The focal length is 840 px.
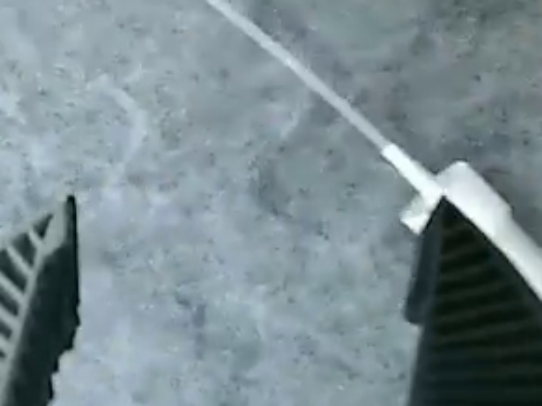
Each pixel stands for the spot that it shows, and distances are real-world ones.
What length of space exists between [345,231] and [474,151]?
0.041 metres

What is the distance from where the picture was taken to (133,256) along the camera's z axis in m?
0.241

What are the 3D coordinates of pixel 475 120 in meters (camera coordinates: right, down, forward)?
(0.055, -0.023, 0.235)

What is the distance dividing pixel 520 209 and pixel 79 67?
12.8cm

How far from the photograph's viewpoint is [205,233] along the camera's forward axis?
24.0 cm

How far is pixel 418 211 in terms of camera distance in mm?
235

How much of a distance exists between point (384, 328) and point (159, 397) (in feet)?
0.221

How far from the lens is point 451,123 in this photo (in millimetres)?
235

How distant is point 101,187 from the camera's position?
238mm

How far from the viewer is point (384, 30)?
0.232 meters

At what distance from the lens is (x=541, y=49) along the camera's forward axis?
23.2 centimetres

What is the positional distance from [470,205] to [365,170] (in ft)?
0.093

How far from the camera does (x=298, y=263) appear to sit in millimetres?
241

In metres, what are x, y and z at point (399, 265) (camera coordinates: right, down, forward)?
(0.035, 0.017, 0.240)

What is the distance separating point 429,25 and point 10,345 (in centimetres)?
16.5

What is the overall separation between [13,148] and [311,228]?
0.291 ft

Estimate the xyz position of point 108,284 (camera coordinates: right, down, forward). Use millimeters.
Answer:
(-47, 24, 242)

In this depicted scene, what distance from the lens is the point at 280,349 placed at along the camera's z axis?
24.4 centimetres
